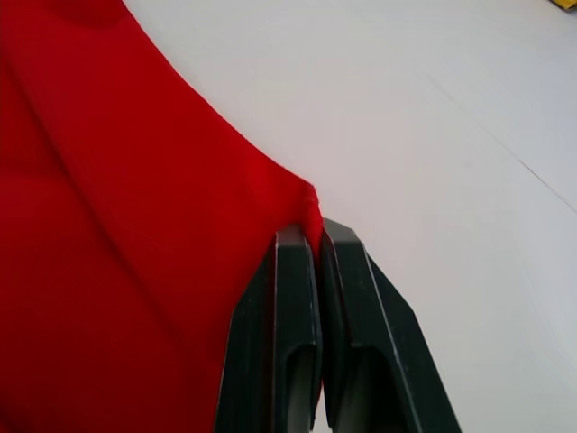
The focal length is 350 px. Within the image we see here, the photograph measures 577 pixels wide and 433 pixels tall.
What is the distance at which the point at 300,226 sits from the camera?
0.291 feet

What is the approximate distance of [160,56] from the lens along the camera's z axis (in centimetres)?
15.0

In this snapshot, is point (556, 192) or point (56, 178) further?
point (556, 192)

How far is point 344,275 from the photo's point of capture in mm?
65

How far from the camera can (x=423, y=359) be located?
57 mm

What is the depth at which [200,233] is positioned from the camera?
10.2 cm

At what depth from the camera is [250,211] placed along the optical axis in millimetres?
103

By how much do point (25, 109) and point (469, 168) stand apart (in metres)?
0.20

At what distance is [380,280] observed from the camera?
6.6 centimetres

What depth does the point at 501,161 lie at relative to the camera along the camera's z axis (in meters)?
0.19

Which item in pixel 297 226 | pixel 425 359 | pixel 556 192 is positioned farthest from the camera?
pixel 556 192

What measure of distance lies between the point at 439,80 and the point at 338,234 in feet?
0.64

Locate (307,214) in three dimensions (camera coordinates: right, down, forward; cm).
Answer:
(0.5, 0.0, 9.3)

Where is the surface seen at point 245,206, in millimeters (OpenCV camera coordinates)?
(-13, -2, 104)

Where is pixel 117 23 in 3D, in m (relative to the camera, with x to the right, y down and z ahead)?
(-0.077, -0.085, 0.156)

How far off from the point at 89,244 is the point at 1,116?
6.4 centimetres

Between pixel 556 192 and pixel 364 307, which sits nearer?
pixel 364 307

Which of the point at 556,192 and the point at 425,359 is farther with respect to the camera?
the point at 556,192

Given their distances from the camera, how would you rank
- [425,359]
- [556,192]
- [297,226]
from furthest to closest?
[556,192]
[297,226]
[425,359]

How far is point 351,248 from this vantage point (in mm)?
71

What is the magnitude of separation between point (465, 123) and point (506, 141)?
0.084 feet

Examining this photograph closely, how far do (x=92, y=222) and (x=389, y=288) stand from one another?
0.09 meters
